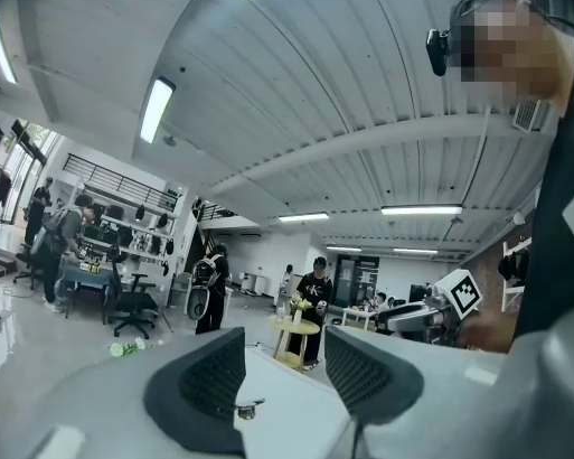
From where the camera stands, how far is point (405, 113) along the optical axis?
1301 millimetres

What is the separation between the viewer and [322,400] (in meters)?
0.459

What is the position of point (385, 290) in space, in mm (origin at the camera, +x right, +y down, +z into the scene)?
(2867, 1726, 4318)

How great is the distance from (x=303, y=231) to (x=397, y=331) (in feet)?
14.324

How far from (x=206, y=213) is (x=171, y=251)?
10.591 feet

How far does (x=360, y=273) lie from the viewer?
454.0 cm

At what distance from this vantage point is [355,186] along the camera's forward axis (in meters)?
2.728

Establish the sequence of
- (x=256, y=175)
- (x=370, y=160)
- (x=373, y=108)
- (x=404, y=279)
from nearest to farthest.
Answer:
(x=373, y=108), (x=370, y=160), (x=256, y=175), (x=404, y=279)

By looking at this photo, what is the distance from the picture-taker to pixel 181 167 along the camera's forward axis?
3.087 m

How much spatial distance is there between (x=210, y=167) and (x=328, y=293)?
2.991 metres

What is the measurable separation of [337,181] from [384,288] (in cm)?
356.6

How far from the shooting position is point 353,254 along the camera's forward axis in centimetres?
490.9

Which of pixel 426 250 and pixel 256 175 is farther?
pixel 426 250

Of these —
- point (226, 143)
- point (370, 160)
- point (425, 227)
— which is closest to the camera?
point (370, 160)

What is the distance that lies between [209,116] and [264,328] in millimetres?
3733

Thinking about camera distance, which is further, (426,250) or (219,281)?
(426,250)

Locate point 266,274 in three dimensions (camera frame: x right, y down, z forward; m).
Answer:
(-0.576, 1.296, 4.691)

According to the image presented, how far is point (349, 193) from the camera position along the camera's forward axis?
296.3cm

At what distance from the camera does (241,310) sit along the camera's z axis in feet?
13.207

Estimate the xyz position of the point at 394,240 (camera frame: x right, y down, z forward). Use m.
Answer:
(3.076, 0.263, 4.391)

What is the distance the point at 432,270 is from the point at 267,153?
5.248 m

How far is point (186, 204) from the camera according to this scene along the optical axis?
337.4cm

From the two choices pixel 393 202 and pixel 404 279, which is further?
pixel 404 279
